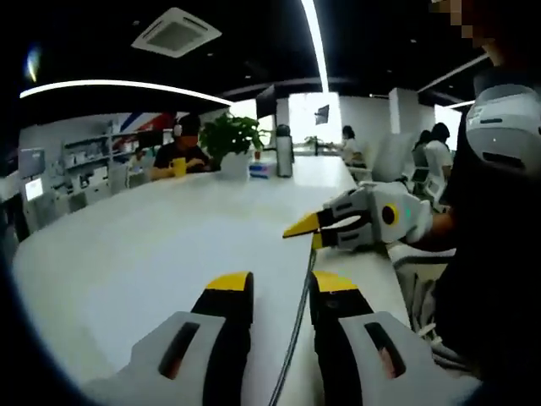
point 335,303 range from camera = 67 mm
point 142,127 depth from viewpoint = 3654 mm
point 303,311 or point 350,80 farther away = point 350,80
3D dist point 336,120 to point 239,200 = 5394 mm
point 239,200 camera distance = 490 mm
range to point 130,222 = 348 mm
